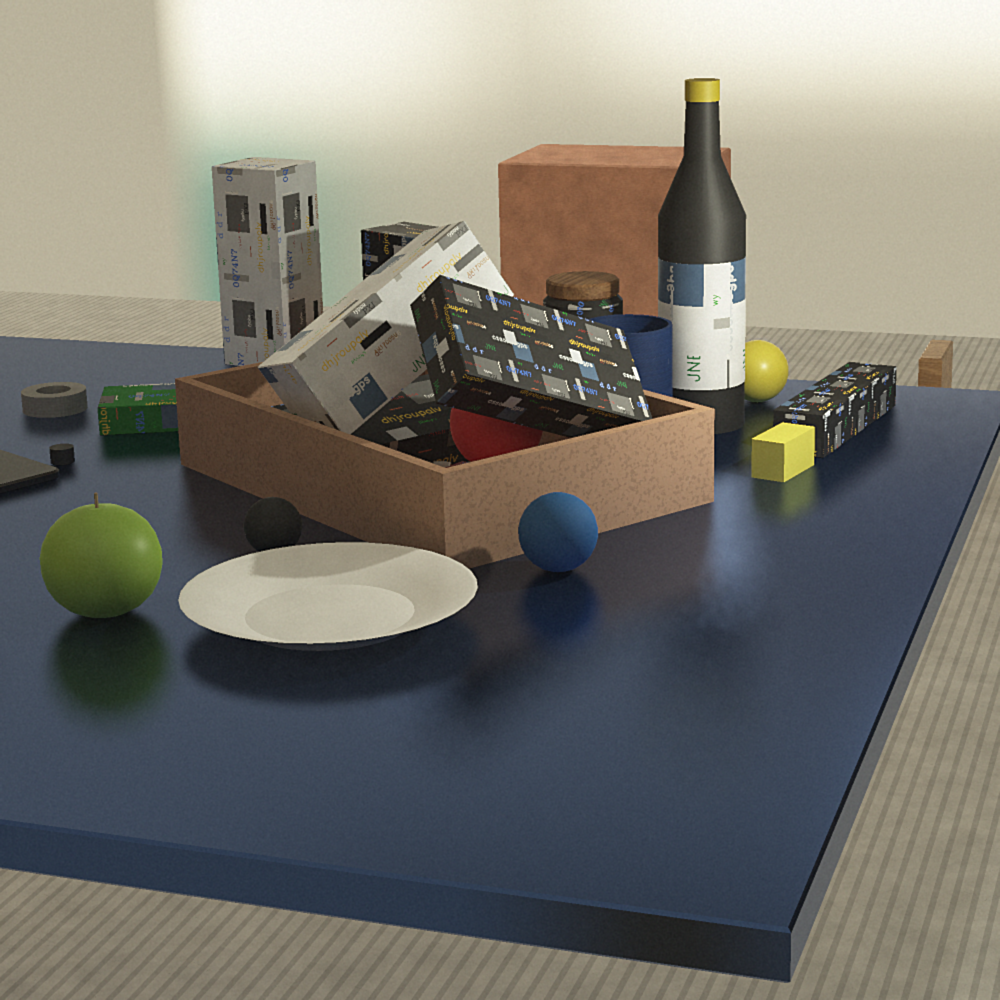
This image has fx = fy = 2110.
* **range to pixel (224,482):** 5.7 feet.
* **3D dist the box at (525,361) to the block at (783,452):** 0.8 feet.
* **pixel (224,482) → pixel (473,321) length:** 1.0 feet.
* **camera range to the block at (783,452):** 5.5 feet.
